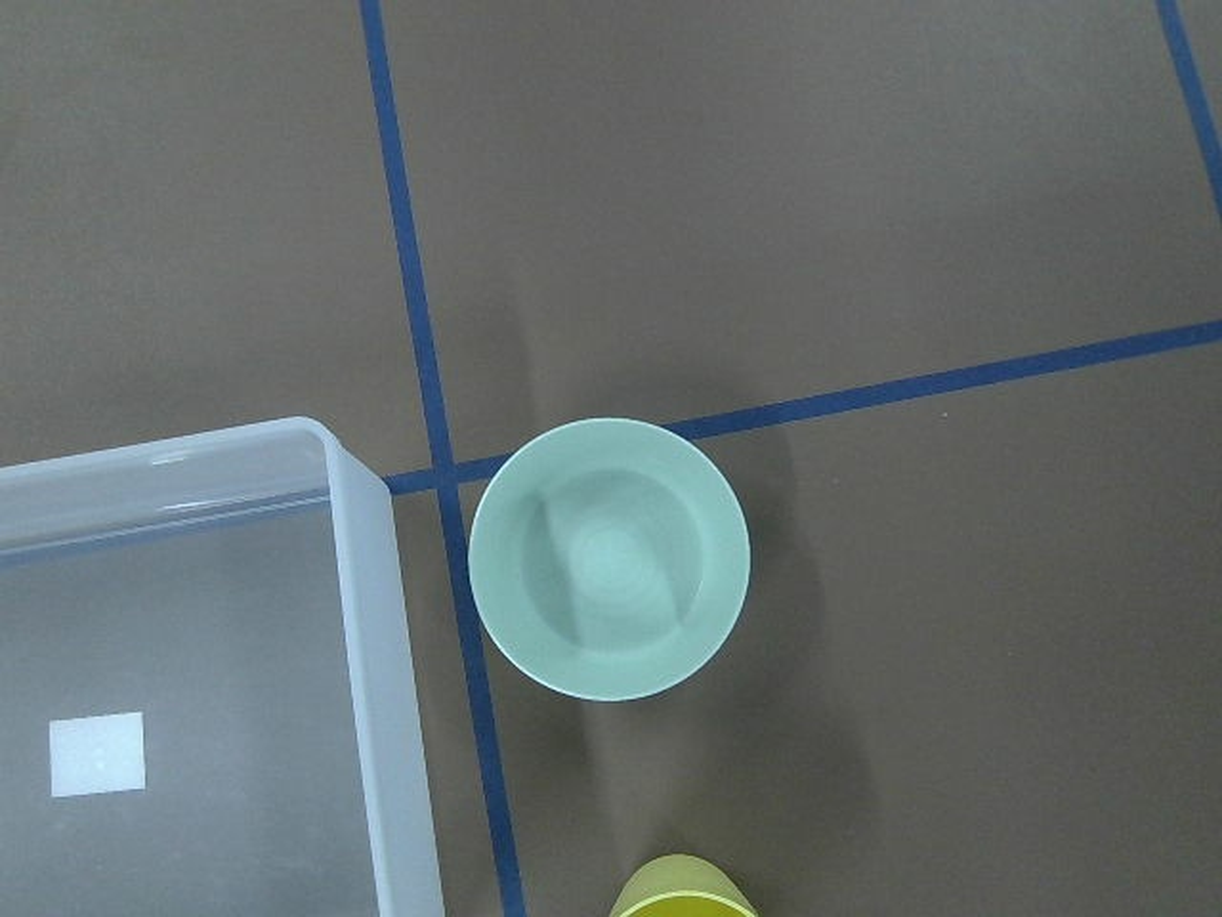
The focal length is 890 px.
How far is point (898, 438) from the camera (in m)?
0.424
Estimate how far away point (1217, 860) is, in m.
0.394
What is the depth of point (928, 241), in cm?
43.7
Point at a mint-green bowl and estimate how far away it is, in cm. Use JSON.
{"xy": [608, 535], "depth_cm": 42.0}
